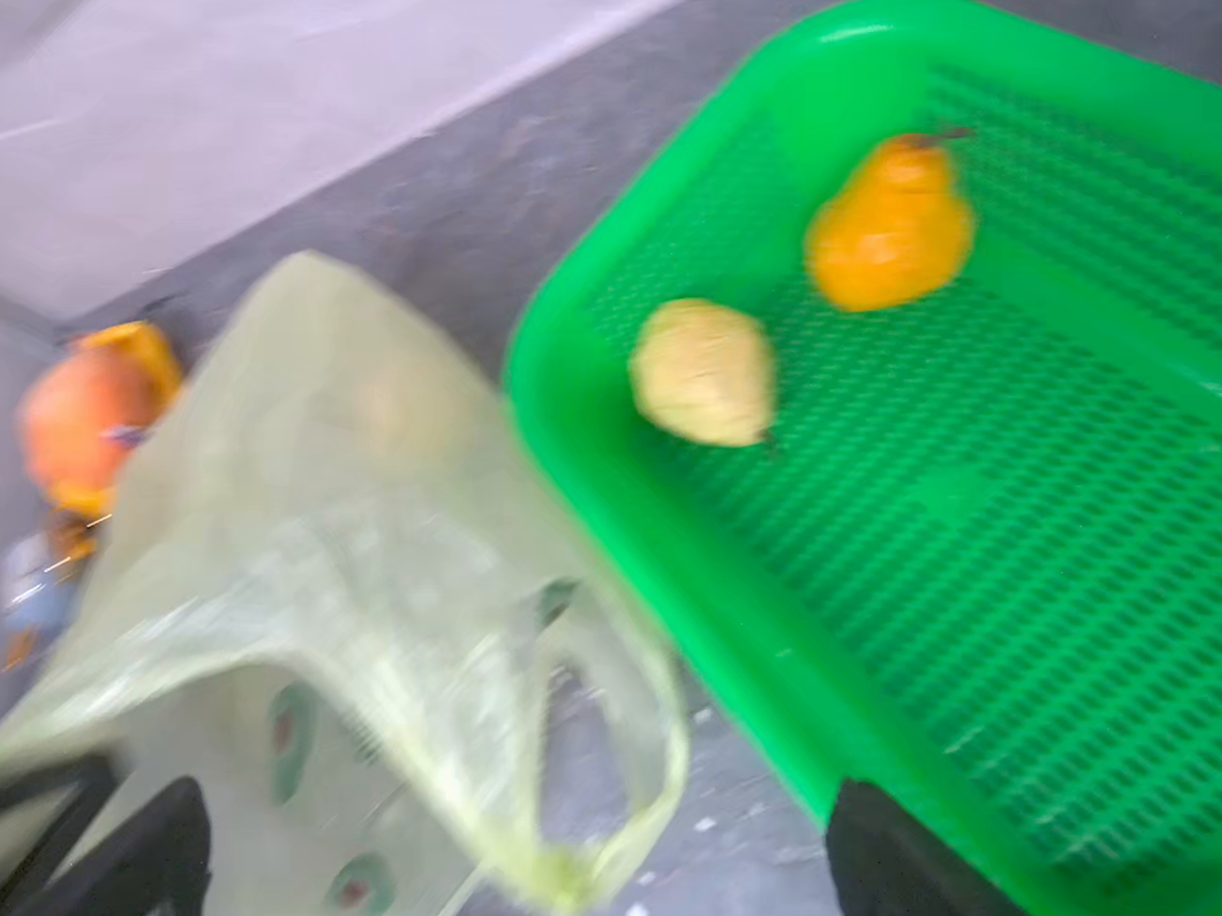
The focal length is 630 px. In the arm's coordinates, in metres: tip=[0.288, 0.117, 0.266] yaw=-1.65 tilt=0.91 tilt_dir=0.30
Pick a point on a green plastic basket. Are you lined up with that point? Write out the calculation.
Green plastic basket: pixel (1075, 584)
Where the gripper would land if lowered straight down: (762, 736)
Gap right in the image: about 0.135 m
Gap up in the image: about 0.060 m
Image right, in the arm's axes = (cos(yaw), sin(yaw)) = (cos(-1.65), sin(-1.65)) = (-0.079, -0.997)
Image up, in the arm's axes = (-sin(yaw), cos(yaw)) = (0.997, -0.079)
Move = gap right * image right + gap up * image up = 0.135 * (-0.079, -0.997) + 0.060 * (0.997, -0.079) = (0.049, -0.139) m
Goal = tip + move = (0.288, 0.117) + (0.049, -0.139) = (0.337, -0.022) m
Distance to move = sqrt(0.049^2 + (-0.139)^2) = 0.147 m
Lined up (within 0.02 m)? 0.147 >= 0.02, so no
